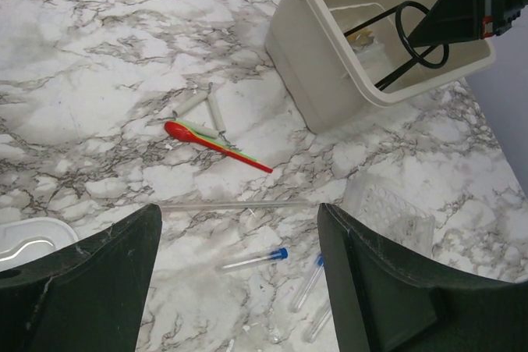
[request] After rotating the image 360 degrees, is the long tube at pixel (299,203) on the left or right of the red spoon at pixel (177,129)?
[reply] right
[request] To help someone find the long tube at pixel (299,203), should I tell them to look right of the red spoon at pixel (177,129) in the image?
[reply] yes
[request] In top-left-origin pixel coordinates, would checking whether the y of the red spoon at pixel (177,129) is below the y of the long tube at pixel (299,203) numerically return true?
[reply] yes
